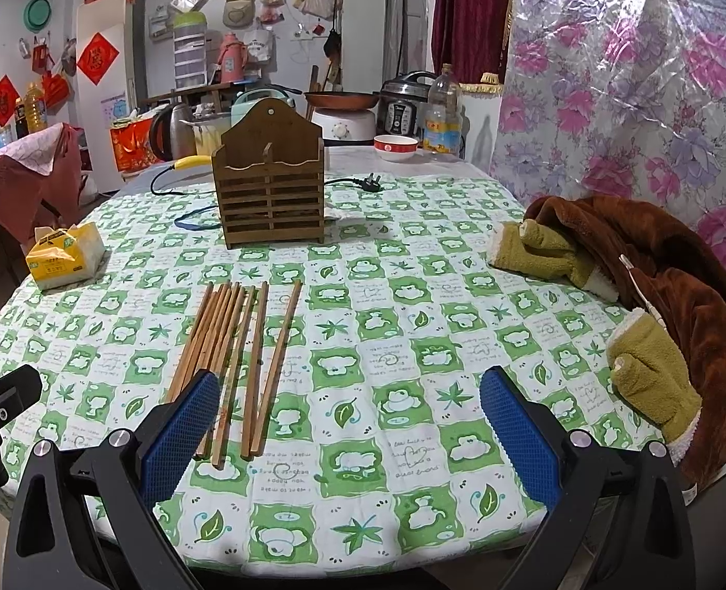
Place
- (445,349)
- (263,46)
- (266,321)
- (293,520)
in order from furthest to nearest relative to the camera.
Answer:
1. (263,46)
2. (266,321)
3. (445,349)
4. (293,520)

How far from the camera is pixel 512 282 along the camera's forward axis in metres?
0.382

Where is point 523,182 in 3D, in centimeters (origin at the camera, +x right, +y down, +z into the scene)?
(41.7, -28.4, 71.0)

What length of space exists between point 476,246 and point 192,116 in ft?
3.519

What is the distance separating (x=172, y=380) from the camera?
24.0 centimetres

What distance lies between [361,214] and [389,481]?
411 millimetres

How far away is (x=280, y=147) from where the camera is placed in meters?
0.399

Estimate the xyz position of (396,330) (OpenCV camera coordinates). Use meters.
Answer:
(0.033, 0.035, 0.313)

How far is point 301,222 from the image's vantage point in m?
0.422

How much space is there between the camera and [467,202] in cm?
57.8

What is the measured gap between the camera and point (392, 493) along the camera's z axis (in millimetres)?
187

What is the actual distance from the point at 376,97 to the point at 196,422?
1.041 metres

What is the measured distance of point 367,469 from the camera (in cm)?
20.1

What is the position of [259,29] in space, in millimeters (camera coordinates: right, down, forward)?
(-757, -1979, 1666)

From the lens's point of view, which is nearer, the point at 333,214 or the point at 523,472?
the point at 523,472

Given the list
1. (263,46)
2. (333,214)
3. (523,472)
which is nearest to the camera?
(523,472)

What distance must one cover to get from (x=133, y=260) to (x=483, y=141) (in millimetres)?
1007

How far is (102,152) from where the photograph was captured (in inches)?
67.80

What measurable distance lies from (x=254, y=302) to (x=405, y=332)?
0.165m

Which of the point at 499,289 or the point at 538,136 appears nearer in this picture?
the point at 499,289

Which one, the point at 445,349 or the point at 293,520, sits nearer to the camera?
the point at 293,520

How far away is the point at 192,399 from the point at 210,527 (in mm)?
147

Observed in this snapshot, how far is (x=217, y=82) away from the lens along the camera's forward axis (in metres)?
1.661
